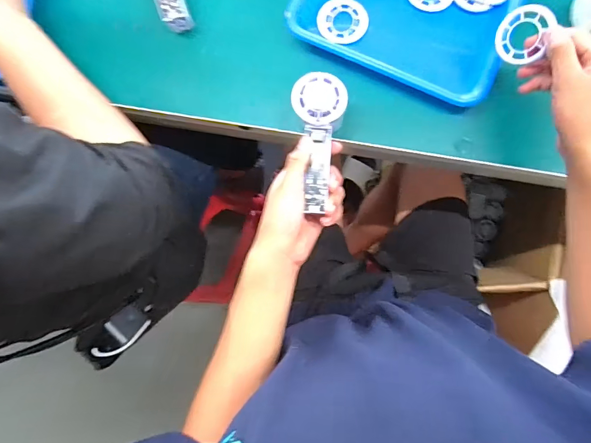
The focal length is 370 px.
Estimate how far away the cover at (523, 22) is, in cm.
38.2
